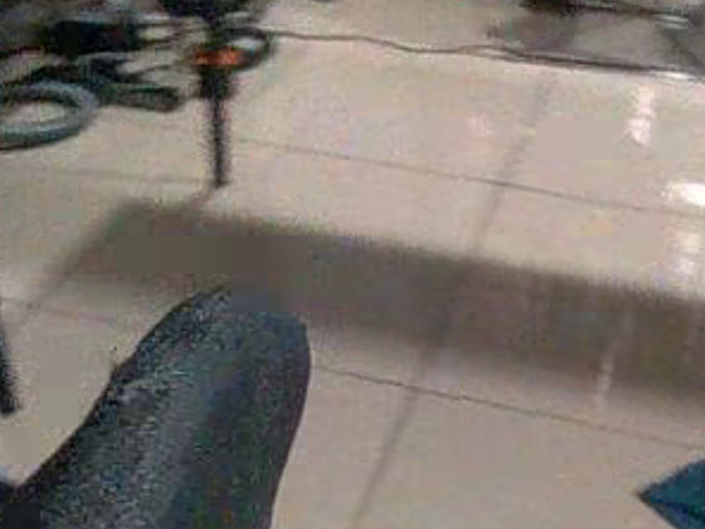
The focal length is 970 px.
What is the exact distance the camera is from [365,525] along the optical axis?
1.005 m

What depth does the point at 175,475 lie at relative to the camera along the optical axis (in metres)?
0.069

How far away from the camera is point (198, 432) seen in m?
0.074

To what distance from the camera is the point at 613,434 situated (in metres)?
1.097

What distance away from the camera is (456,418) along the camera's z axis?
3.695ft

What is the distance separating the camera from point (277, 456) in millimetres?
94

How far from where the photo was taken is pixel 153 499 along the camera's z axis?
6.7 cm
